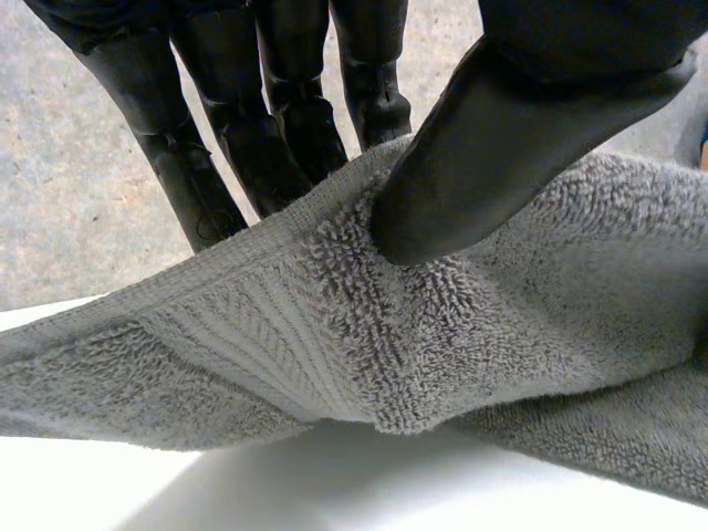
> Camera-to-spot at (405, 81) range?
about 72.1 centimetres
> From where this photo was taken, how far away is the spot at (24, 166)?
about 51.0 centimetres
> Compute the norm of the vector from the spot at (405, 81) to the spot at (74, 69).
about 47.3 centimetres
> Checking: how far is the spot at (121, 205) from my camera right now?
about 56.4 centimetres
> Depth to the spot at (74, 69), please.
about 51.3 centimetres
> Tell me how far into the scene the spot at (12, 139) sits, measured from the camera.
about 50.0 centimetres
